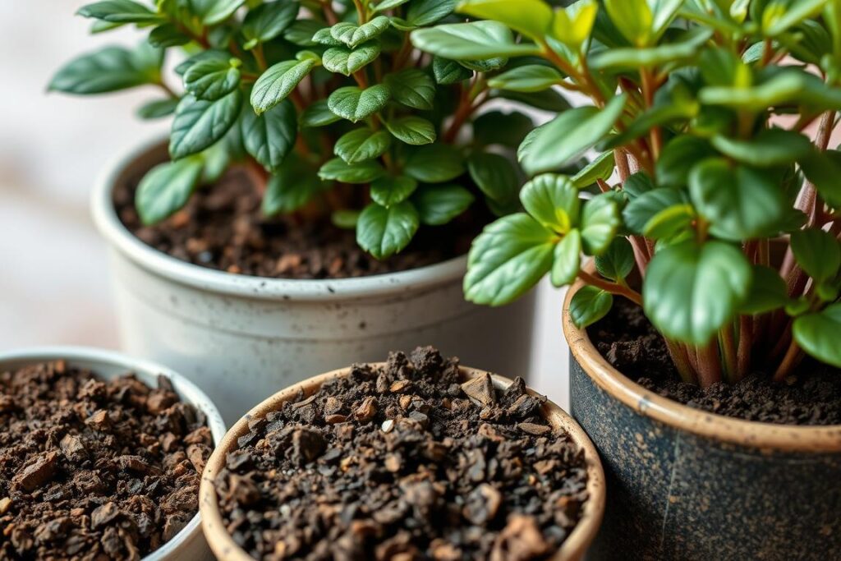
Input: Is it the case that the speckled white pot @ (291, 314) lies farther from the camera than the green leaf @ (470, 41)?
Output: yes
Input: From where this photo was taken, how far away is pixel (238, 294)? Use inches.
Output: 20.3 inches
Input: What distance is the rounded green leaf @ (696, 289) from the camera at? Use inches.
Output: 15.3 inches
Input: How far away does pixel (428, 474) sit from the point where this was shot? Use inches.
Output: 16.9 inches
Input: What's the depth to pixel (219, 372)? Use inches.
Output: 21.5 inches
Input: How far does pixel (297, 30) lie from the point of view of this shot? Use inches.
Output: 19.8 inches
